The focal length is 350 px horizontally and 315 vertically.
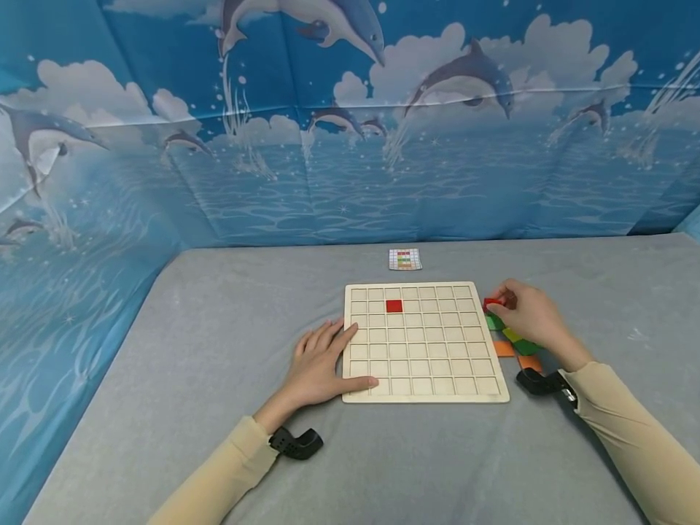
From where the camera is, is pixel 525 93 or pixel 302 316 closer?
pixel 525 93

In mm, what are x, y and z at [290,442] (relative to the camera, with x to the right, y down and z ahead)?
(-72, 240, 416)

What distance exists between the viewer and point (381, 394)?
48.1 centimetres

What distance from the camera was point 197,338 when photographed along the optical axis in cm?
57.2

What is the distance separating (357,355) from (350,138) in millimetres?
358

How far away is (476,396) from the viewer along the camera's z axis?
1.524 ft

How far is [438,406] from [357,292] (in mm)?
237

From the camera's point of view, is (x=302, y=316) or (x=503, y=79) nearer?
(x=503, y=79)

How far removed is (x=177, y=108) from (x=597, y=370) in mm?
630

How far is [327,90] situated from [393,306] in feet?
1.219

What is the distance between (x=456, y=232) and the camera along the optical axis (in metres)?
0.694

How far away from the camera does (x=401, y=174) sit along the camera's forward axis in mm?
560

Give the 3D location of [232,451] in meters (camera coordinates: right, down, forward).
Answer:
(-0.134, 0.240, 0.395)

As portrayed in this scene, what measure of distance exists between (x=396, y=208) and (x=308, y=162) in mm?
180

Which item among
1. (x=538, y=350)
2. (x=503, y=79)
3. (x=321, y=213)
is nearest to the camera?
(x=503, y=79)

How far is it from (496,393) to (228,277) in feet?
1.644

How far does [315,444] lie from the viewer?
1.394 feet

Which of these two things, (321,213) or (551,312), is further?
(321,213)

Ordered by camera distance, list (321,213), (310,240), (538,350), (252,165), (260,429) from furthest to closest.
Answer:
1. (310,240)
2. (321,213)
3. (252,165)
4. (538,350)
5. (260,429)

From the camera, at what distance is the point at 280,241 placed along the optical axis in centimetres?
70.2

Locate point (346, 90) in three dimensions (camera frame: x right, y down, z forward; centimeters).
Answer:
(-0.5, -25.2, 45.5)

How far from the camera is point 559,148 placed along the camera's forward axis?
1.743 feet

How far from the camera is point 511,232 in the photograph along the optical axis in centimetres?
68.1
